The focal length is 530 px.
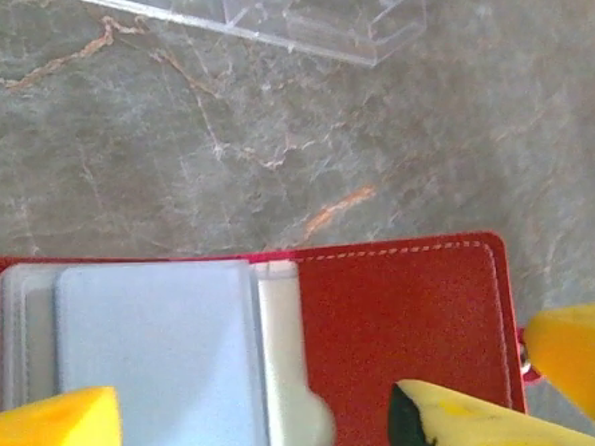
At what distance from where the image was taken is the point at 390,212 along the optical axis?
25.5cm

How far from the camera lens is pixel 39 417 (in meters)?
0.07

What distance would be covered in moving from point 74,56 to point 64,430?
0.378 feet

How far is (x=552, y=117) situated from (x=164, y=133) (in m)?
0.39

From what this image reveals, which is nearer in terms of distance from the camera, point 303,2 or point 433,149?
point 303,2

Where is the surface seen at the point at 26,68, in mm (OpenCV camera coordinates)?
(-75, -43, 138)

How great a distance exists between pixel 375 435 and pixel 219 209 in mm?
86

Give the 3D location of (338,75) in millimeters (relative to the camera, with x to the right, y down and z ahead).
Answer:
(18, -68, 245)

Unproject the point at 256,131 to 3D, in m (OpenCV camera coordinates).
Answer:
(-0.016, -0.035, 0.200)

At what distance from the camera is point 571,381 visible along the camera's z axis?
0.613ft

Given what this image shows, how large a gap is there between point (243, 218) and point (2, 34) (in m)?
0.09

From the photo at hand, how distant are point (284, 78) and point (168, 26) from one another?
0.06 meters

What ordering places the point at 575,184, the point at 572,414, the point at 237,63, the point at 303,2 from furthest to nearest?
1. the point at 575,184
2. the point at 572,414
3. the point at 303,2
4. the point at 237,63

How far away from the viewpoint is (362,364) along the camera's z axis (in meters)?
0.15

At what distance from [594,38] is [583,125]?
161 mm

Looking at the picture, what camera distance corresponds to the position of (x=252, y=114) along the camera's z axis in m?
0.20

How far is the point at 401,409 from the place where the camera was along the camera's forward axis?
0.09m

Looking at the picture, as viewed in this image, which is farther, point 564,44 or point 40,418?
point 564,44

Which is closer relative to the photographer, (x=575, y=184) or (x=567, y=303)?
(x=567, y=303)

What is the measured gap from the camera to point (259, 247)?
0.622ft

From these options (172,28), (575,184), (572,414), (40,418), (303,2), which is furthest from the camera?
(575,184)

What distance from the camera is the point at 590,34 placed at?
0.60 m

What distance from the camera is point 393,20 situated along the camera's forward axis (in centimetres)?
29.1
